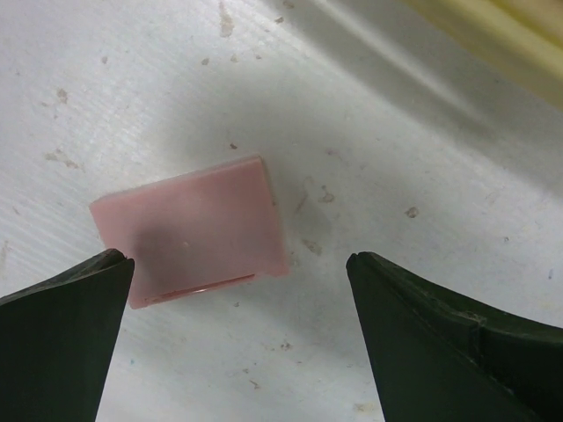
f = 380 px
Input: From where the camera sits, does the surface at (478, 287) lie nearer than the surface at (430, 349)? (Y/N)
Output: N.
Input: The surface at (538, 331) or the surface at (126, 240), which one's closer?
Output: The surface at (538, 331).
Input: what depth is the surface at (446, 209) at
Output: About 169 millimeters.
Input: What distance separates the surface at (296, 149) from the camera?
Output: About 158 millimeters.
